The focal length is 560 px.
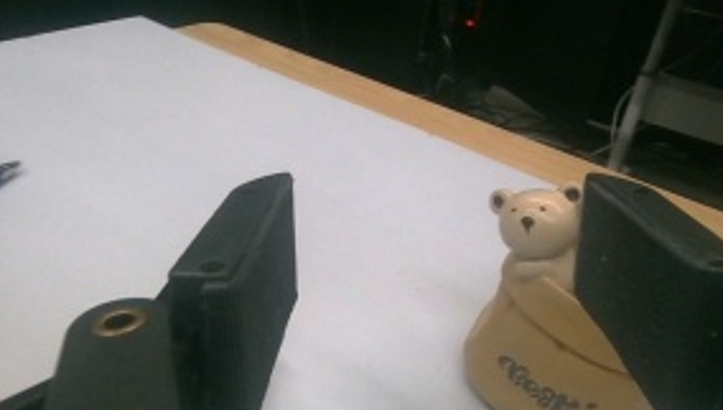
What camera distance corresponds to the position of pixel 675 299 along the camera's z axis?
0.072 meters

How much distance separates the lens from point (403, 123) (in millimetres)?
501

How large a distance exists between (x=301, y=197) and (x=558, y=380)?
0.678ft

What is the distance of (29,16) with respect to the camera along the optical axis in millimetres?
1080

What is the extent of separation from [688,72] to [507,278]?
1888 mm

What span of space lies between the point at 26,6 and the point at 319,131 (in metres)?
0.943

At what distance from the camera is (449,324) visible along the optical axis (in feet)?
0.908

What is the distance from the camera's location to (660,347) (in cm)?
7.6

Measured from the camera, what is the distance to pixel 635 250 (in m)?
0.081

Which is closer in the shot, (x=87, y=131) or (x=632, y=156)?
(x=87, y=131)

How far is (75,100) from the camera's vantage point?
0.448m

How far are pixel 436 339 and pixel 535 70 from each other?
1.859 m

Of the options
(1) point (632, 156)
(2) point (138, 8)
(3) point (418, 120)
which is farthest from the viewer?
(1) point (632, 156)

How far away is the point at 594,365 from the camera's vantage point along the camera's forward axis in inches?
7.50

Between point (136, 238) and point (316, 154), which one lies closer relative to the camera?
point (136, 238)

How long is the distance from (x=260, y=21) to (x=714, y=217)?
4.455 feet

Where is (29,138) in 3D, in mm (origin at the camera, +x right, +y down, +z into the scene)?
(-233, -47, 392)

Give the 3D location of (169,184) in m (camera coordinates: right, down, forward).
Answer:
(-0.124, -0.013, 0.360)

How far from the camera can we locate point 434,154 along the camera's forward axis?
42.3 cm

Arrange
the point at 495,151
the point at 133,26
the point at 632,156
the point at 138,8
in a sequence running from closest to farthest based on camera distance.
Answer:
the point at 495,151
the point at 133,26
the point at 138,8
the point at 632,156

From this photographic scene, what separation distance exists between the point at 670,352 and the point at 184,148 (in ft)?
1.222

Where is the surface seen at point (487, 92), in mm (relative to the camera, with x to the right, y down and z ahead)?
(496, -441, 2141)

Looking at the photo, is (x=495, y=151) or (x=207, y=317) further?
(x=495, y=151)
